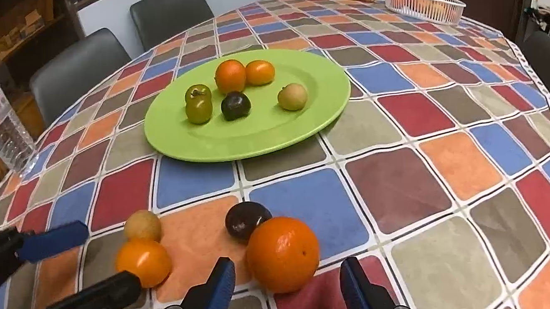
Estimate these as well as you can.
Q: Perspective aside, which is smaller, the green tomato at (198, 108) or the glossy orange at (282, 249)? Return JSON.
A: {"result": "green tomato"}
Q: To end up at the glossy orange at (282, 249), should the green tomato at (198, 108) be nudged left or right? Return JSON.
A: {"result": "right"}
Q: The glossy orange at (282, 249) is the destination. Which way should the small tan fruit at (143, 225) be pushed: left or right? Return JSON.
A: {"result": "right"}
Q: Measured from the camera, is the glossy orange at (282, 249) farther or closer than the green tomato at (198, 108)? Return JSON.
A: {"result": "closer"}
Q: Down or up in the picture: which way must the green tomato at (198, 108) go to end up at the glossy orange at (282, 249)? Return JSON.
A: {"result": "down"}
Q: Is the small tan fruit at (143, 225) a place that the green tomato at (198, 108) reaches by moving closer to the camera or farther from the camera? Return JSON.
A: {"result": "closer"}
